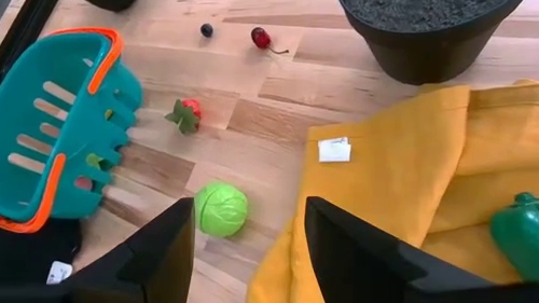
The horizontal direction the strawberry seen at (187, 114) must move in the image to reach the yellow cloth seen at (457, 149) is right.
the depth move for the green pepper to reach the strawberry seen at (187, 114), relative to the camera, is farther
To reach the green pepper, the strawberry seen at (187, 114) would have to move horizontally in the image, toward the right.
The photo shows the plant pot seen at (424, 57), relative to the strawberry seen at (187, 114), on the right.
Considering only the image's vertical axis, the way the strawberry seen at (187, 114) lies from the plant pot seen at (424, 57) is down.
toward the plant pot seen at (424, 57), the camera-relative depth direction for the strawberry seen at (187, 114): closer
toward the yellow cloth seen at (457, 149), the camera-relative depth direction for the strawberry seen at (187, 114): closer
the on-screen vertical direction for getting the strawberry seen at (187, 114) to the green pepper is down
